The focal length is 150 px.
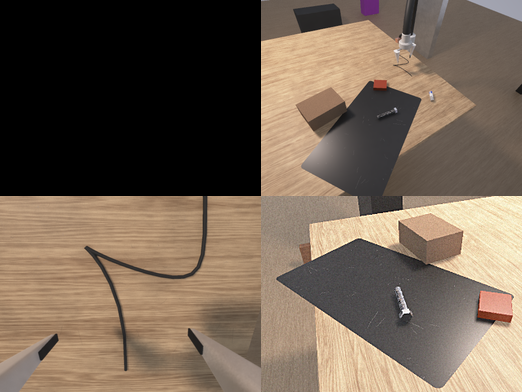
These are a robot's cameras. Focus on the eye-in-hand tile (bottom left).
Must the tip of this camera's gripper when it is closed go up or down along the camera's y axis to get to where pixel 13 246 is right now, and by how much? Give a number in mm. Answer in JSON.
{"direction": "up", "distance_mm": 74}

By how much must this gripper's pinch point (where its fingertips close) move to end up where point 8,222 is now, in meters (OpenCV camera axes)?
(-0.105, -0.094, 0.031)

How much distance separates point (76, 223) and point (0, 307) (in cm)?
12.2

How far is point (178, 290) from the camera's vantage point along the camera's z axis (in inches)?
6.33

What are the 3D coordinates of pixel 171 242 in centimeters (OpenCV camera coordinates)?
(4.0, -5.0, 14.6)

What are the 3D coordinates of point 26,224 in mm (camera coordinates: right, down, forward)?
(-96, -64, 137)

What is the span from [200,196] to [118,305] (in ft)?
0.422

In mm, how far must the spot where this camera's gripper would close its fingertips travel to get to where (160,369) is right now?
120

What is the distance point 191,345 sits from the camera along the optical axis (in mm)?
183

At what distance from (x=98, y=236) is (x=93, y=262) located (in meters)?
0.025

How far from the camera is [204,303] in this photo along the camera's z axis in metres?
0.167

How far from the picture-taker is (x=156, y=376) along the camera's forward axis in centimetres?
19.6

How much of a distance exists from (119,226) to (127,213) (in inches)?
0.53

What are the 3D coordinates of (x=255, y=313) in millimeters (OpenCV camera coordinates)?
(144, 22, 172)

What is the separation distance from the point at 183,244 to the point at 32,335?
194 mm

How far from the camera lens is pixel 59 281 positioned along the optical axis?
15.4cm

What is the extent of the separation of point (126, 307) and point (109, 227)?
0.083 metres

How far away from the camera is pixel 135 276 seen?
15.5 centimetres

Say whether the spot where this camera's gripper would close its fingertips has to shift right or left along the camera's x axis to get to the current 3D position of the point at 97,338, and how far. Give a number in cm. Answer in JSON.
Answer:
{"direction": "left", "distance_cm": 3.3}

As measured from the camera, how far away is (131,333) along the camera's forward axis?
0.175 meters

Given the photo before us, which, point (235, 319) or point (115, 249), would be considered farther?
point (235, 319)

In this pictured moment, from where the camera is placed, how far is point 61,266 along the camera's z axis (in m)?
0.150

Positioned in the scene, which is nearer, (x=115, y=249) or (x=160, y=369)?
(x=115, y=249)

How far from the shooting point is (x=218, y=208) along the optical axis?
138mm
